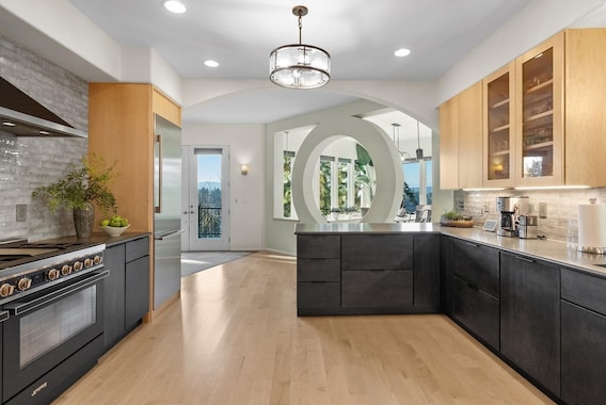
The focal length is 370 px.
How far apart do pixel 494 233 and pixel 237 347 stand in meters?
2.56

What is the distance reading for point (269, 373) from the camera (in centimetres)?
256

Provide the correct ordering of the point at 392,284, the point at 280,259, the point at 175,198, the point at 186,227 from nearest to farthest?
the point at 392,284
the point at 175,198
the point at 280,259
the point at 186,227

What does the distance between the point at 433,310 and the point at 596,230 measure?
184 centimetres

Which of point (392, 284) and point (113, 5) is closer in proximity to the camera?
point (113, 5)

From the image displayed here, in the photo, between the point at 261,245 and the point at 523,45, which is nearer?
the point at 523,45

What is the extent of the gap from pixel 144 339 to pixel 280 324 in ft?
3.99

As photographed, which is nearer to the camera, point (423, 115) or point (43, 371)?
point (43, 371)

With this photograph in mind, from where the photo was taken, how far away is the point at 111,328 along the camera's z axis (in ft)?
9.58

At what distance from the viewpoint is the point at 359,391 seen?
230cm

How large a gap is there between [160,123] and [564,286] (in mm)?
3892

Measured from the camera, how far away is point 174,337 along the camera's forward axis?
3257 millimetres

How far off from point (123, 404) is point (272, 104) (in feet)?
17.6

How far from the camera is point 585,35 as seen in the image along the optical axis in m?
2.49

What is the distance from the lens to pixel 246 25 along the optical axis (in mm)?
3307

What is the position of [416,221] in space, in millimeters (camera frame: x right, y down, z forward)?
(2652, 437, 8521)

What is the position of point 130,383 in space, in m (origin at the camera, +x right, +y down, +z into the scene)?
(-1.15, 1.21, 2.45)

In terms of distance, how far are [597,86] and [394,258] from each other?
7.05 feet

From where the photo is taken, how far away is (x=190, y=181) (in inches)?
331

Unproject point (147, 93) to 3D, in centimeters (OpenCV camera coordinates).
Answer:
(-162, -114, 384)

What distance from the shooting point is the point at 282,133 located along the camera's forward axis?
8154 millimetres

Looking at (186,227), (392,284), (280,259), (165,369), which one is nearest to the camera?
(165,369)

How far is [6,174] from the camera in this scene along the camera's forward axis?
275 cm
